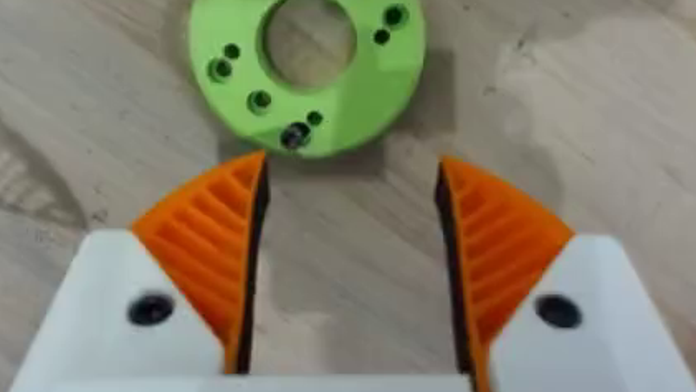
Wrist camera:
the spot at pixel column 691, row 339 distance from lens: 0.287 meters
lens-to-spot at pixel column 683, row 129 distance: 0.254 meters
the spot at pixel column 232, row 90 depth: 0.226 meters
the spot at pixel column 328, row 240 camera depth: 0.267 meters
